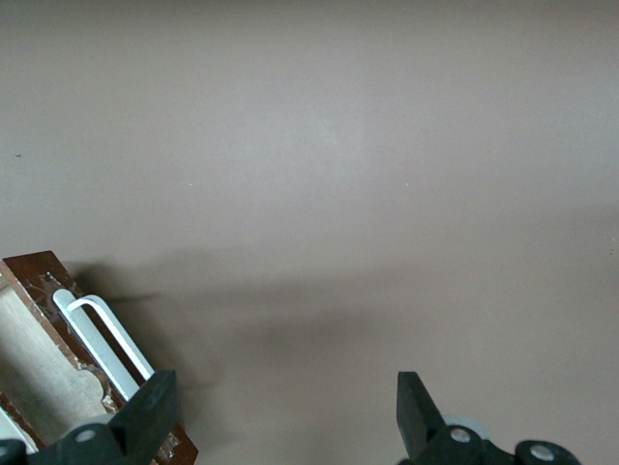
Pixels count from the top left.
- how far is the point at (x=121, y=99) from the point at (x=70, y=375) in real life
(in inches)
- Roughly 15.2 inches
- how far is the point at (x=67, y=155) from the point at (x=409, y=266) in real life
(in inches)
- Roughly 21.8 inches
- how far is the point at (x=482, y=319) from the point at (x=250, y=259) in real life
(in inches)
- Roughly 15.2 inches
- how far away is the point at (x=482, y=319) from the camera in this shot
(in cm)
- Roughly 61.0 centimetres
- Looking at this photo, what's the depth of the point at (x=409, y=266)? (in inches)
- Roughly 23.5 inches
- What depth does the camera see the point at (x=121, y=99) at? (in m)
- Roughly 0.556 metres
